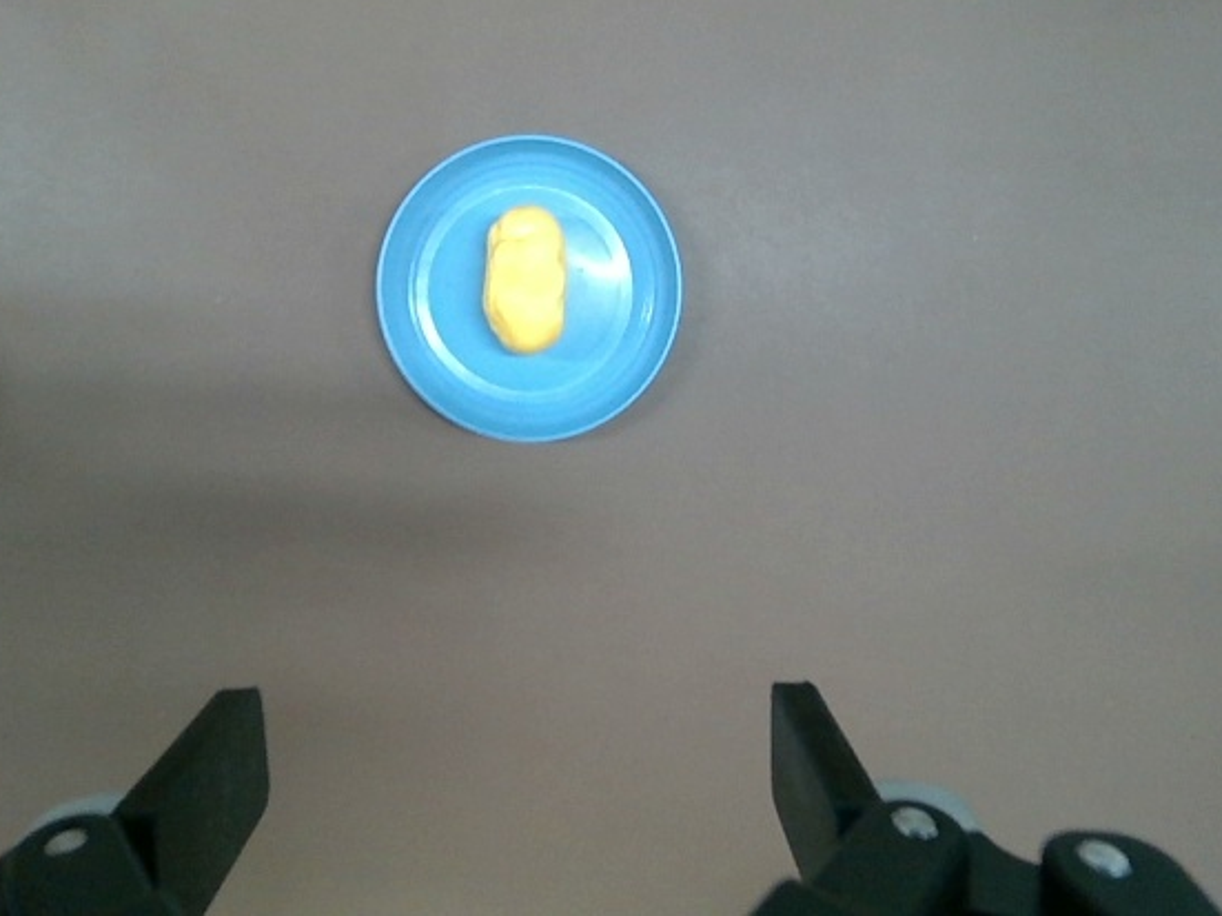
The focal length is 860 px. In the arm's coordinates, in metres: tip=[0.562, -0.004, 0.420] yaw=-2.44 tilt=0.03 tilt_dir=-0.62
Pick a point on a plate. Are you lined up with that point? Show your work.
Plate: pixel (557, 393)
Where the gripper would land: (558, 425)
Gap right in the picture: about 0.000 m
Gap up in the picture: about 0.021 m
Picture right, in the arm's axes = (cos(yaw), sin(yaw)) = (cos(-2.44), sin(-2.44)) = (-0.764, -0.645)
Picture up, in the arm's axes = (-sin(yaw), cos(yaw)) = (0.645, -0.764)
Move = gap right * picture right + gap up * picture up = 0.000 * (-0.764, -0.645) + 0.021 * (0.645, -0.764) = (0.014, -0.016) m
Target = tip + move = (0.562, -0.004) + (0.014, -0.016) = (0.576, -0.020) m
Distance to move = sqrt(0.014^2 + (-0.016)^2) = 0.021 m
Lined up (within 0.02 m)? 0.021 >= 0.02, so no
